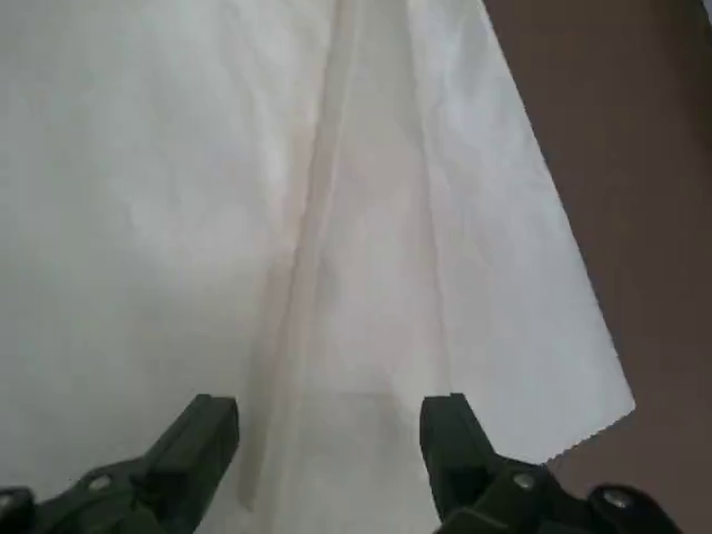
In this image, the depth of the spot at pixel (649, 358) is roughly 28.8 cm.
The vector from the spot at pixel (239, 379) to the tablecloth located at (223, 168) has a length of 11.2 cm.
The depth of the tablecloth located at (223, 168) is 22.4 cm.
